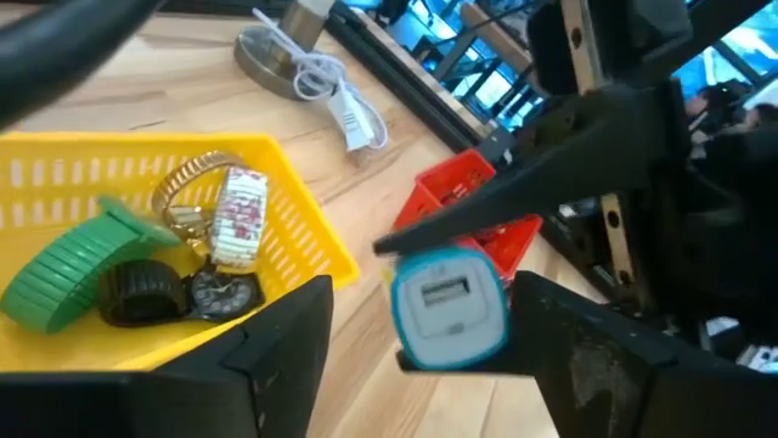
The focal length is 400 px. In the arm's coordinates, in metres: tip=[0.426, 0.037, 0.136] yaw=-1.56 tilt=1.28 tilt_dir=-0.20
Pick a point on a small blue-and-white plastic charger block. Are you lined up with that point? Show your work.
Small blue-and-white plastic charger block: pixel (449, 308)
Spot straight below the gripper: (424, 294)
Gap right in the picture ≈ 0.009 m
Gap up in the picture ≈ -0.001 m
Picture right, in the arm's axes = (cos(yaw), sin(yaw)) = (cos(-1.56), sin(-1.56)) = (0.011, -1.000)
Picture up, in the arm's axes = (-sin(yaw), cos(yaw)) = (1.000, 0.011)
Move = gap right × picture right + gap up × picture up = 0.009 × (0.011, -1.000) + (-0.001) × (1.000, 0.011) = (-0.001, -0.009) m
New position = tip + move = (0.426, 0.037) + (-0.001, -0.009) = (0.425, 0.028) m
Length of the move = √((-0.001)² + (-0.009)²) = 0.009 m
Lined up (within 0.02 m)? 0.009 < 0.02, so yes
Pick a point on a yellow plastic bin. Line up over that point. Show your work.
Yellow plastic bin: pixel (298, 219)
Spot straight below the gripper: (424, 294)
Gap right in the picture ≈ -0.017 m
Gap up in the picture ≈ 0.113 m
Picture right, in the arm's axes = (cos(yaw), sin(yaw)) = (cos(-1.56), sin(-1.56)) = (0.011, -1.000)
Picture up, in the arm's axes = (-sin(yaw), cos(yaw)) = (1.000, 0.011)
Move = gap right × picture right + gap up × picture up = -0.017 × (0.011, -1.000) + 0.113 × (1.000, 0.011) = (0.113, 0.018) m
New position = tip + move = (0.426, 0.037) + (0.113, 0.018) = (0.539, 0.055) m
Length of the move = √(0.113² + 0.018²) = 0.114 m
Lined up before moving (within 0.02 m)? 0.114 ≥ 0.02, so no
